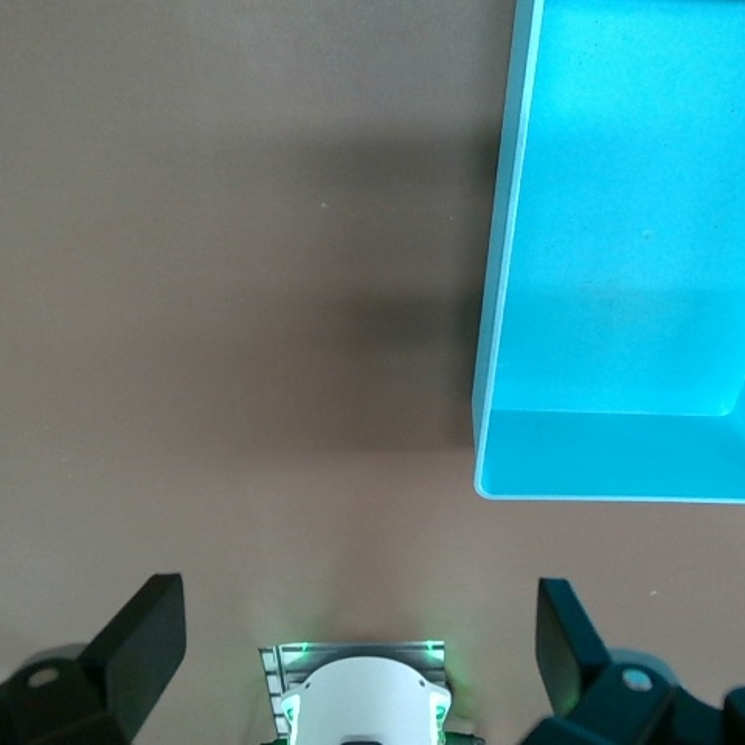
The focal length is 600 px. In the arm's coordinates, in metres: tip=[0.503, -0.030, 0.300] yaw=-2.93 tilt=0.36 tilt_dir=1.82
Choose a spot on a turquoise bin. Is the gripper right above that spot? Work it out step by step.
Turquoise bin: pixel (693, 278)
Going straight down, the gripper lands at: (379, 266)
Error right in the picture ≈ 0.231 m
Error up in the picture ≈ -0.011 m
Picture right, in the arm's axes = (cos(yaw), sin(yaw)) = (cos(-2.93), sin(-2.93)) = (-0.978, -0.210)
Picture up, in the arm's axes = (-sin(yaw), cos(yaw)) = (0.210, -0.978)
Move = error right × picture right + error up × picture up = 0.231 × (-0.978, -0.210) + (-0.011) × (0.210, -0.978) = (-0.228, -0.038) m
New position = tip + move = (0.503, -0.030) + (-0.228, -0.038) = (0.275, -0.068) m
Distance to move = √((-0.228)² + (-0.038)²) = 0.231 m
Lined up (within 0.02 m)? 0.231 ≥ 0.02, so no
